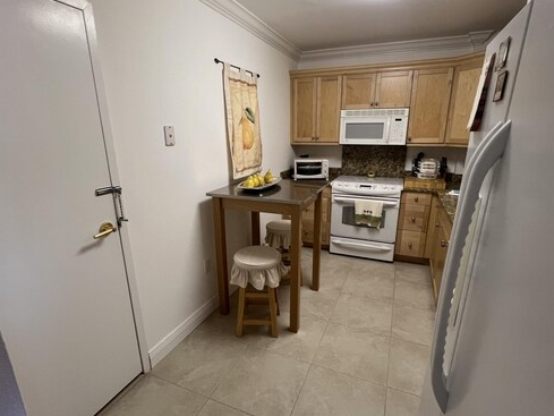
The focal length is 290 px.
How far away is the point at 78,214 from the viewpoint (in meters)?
1.31

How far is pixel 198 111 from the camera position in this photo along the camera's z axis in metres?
2.05

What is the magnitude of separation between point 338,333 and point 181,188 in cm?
152

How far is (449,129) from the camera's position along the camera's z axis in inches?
118

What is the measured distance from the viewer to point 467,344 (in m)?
0.65

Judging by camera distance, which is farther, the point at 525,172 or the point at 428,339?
the point at 428,339

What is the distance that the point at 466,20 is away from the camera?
8.34 feet

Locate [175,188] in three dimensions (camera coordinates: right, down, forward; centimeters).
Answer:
(-66, -12, 191)

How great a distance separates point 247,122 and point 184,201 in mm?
1006

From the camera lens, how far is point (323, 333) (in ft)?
6.87

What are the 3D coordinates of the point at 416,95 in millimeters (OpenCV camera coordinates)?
(1489, -1187, 3069)

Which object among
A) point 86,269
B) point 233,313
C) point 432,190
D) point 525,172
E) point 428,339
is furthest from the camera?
point 432,190

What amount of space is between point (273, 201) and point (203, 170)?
0.61 metres

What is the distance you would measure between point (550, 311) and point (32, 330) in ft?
5.29

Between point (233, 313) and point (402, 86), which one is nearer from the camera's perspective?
point (233, 313)

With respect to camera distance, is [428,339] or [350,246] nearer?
[428,339]

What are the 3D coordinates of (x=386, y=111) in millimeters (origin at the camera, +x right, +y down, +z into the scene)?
(1216, -1053, 3178)

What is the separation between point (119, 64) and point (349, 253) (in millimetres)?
2798

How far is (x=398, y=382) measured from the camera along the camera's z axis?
167cm

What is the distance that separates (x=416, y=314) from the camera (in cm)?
231

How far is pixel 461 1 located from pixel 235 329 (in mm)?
2994

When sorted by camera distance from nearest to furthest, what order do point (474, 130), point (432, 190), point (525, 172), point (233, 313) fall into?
point (525, 172) < point (474, 130) < point (233, 313) < point (432, 190)

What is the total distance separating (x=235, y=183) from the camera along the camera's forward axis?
2.57 metres
